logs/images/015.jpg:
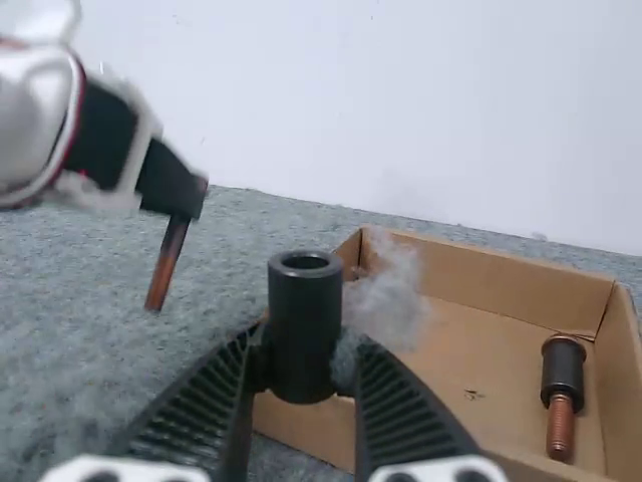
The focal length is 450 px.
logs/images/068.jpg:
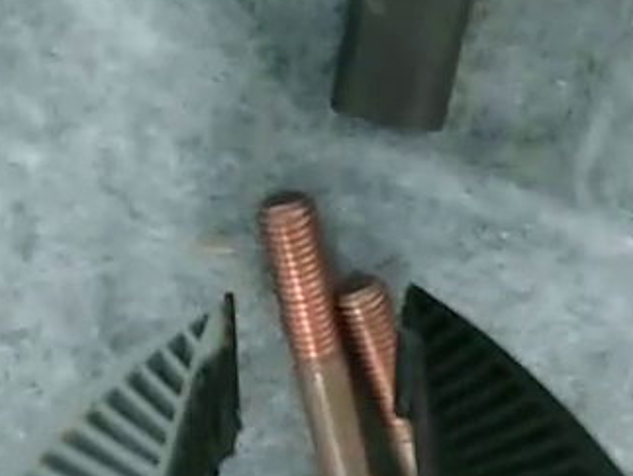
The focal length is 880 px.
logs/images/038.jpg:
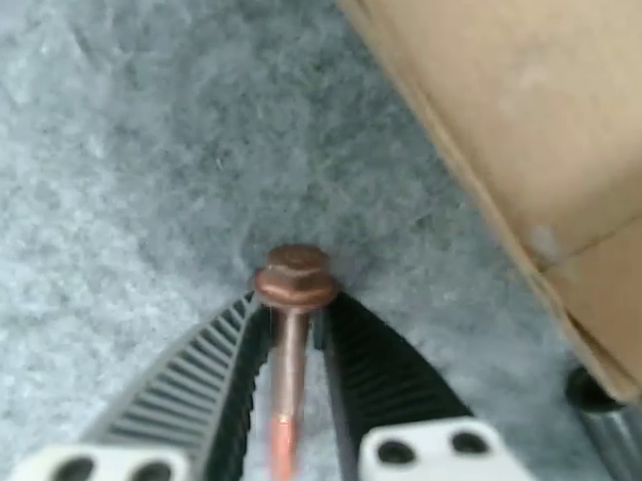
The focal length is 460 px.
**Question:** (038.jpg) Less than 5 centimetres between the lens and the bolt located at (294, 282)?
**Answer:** no

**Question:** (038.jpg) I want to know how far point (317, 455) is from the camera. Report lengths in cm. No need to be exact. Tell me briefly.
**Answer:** Looks like 15 centimetres.

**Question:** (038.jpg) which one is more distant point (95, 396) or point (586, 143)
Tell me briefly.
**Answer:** My answer is point (95, 396).

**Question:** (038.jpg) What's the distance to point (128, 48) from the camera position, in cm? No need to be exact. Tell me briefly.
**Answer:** I'd say 11 centimetres.

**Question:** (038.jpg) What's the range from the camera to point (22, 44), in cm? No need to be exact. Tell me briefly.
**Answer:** Around 11 centimetres.

